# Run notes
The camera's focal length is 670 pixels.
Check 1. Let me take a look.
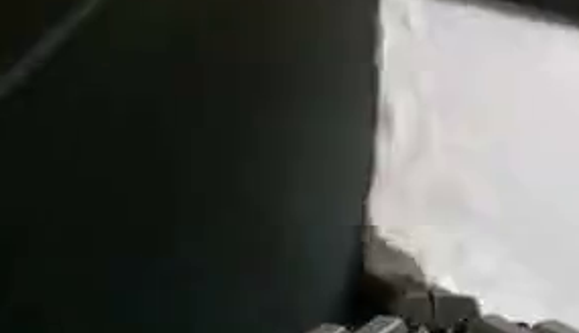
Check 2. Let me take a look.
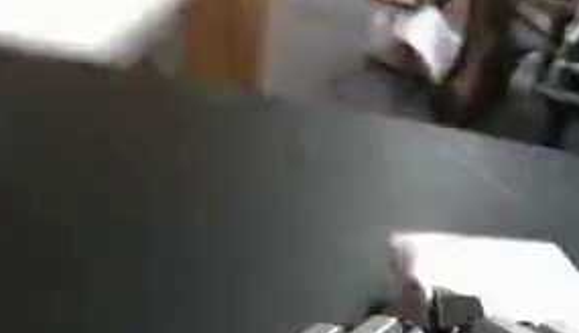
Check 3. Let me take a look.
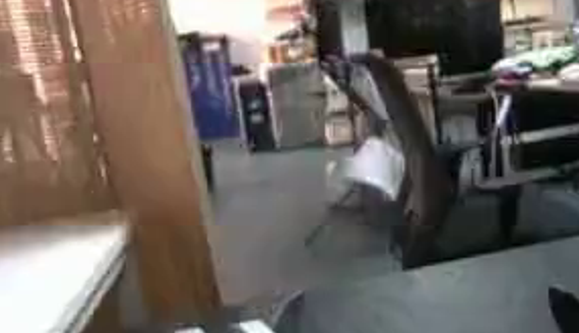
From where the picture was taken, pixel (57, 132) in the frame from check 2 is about 45.5 cm away.
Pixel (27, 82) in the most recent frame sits 141.2 cm from the camera.
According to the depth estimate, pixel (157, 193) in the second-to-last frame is 40.3 cm from the camera.
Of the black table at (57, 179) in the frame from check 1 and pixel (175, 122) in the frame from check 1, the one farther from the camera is pixel (175, 122) in the frame from check 1.
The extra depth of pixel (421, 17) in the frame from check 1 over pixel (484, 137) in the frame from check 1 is 14.9 cm.
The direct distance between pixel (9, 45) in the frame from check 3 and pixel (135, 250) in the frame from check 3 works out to 47.7 cm.
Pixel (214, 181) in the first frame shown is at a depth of 36.7 cm.
